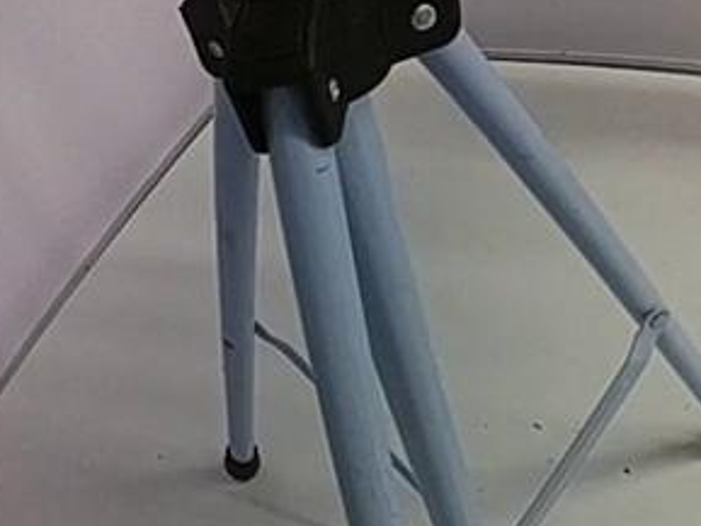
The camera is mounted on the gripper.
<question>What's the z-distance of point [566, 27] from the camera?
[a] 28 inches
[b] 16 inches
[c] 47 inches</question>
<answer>[a] 28 inches</answer>
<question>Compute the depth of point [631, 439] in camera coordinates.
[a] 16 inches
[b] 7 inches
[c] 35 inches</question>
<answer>[a] 16 inches</answer>
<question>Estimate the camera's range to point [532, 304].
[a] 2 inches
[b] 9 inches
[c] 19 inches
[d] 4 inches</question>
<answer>[c] 19 inches</answer>
